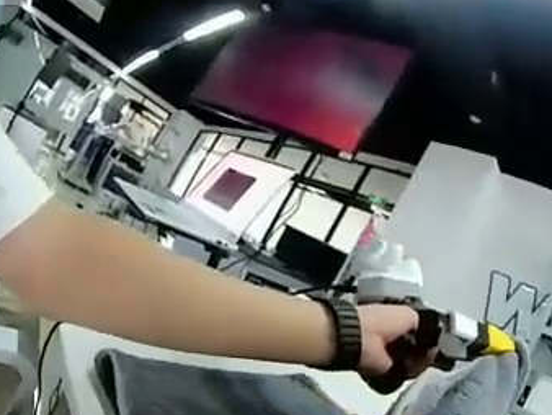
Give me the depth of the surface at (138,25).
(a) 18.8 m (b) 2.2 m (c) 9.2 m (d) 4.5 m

d

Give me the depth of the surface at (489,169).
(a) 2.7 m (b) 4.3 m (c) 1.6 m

a

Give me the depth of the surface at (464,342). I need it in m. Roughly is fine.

0.3 m

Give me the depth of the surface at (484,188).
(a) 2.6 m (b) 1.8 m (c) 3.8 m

a

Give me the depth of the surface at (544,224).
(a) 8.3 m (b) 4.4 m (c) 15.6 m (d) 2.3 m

d

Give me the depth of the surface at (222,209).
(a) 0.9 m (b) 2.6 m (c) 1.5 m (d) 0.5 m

a

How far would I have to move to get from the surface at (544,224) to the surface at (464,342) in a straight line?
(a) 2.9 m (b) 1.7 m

a

